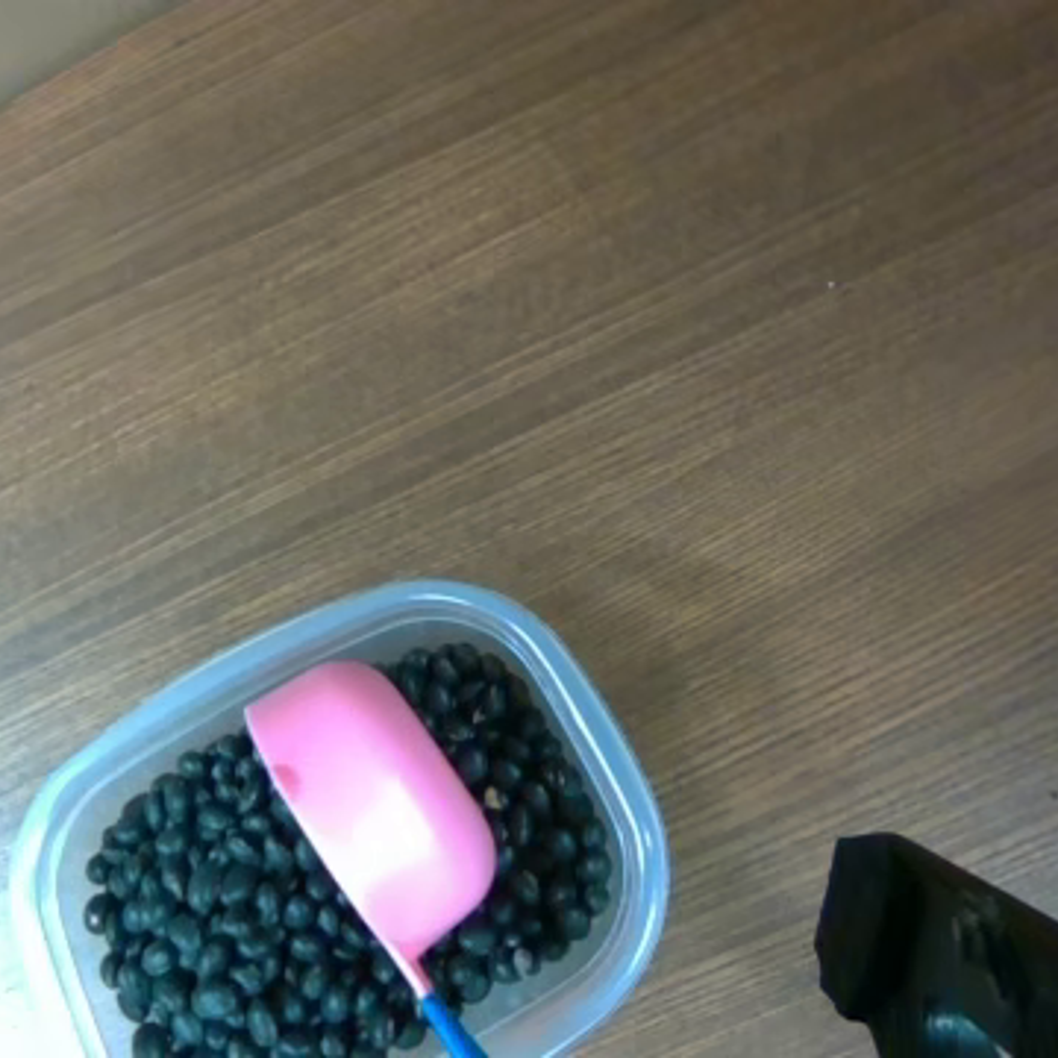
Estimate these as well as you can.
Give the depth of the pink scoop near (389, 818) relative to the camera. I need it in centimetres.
About 21.4 centimetres

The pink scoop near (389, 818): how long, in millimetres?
About 69 millimetres

